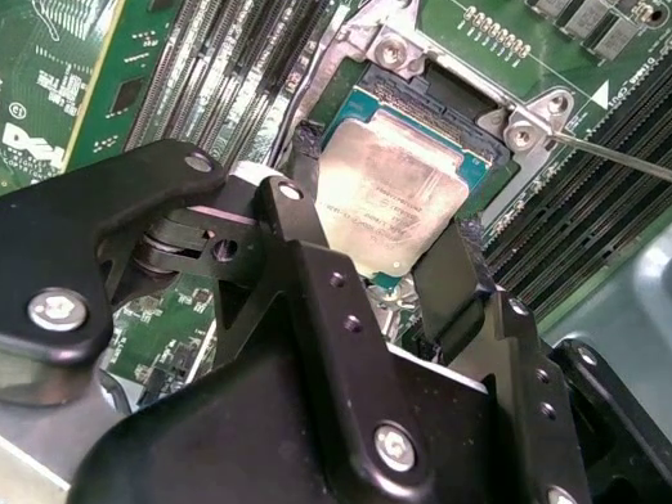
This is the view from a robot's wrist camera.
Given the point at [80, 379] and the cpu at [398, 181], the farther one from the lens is the cpu at [398, 181].
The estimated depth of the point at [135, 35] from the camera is 5 inches.
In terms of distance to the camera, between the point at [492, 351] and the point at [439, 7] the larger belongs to the point at [439, 7].
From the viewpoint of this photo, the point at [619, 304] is 7 inches away.
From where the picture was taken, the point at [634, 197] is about 6 inches away.
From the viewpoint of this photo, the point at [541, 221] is 7 inches away.
